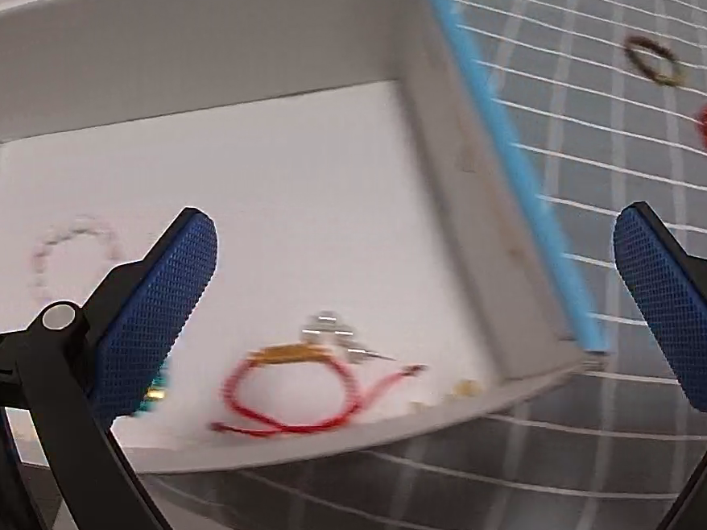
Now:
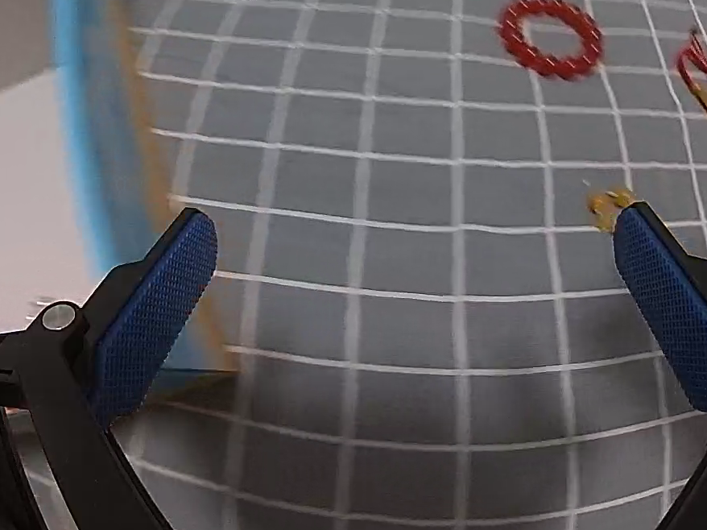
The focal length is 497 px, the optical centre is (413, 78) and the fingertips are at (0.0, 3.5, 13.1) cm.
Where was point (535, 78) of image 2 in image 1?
out of view
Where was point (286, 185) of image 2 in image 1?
[563, 232]
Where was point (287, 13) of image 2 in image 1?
[542, 85]
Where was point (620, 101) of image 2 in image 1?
out of view
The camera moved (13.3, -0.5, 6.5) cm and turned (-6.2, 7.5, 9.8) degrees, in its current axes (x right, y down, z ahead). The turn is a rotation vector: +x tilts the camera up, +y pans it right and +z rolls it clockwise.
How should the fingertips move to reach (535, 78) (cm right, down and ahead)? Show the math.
In image 1: out of view, so can't triangulate
Depth by eye ≈ 30.1 cm
Right of the camera ≈ 7.6 cm
Down from the camera ≈ 0.0 cm
From the fingertips = (right, down, depth) − fingertips = (7.6, 0.0, 30.1) − (0.0, 3.5, 13.1) = (7.6, -3.5, 17.0) cm
Is that point where the fingertips would close? no
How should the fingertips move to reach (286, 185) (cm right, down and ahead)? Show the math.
In image 1: (563, 232)
Lens distortion: too large to triangulate
Depth by eye ≈ 24.7 cm
Right of the camera ≈ -6.6 cm
Down from the camera ≈ 5.5 cm
From the fingertips = (right, down, depth) − fingertips = (-6.6, 5.5, 24.7) − (0.0, 3.5, 13.1) = (-6.6, 2.0, 11.6) cm
Is that point where the fingertips would close? no
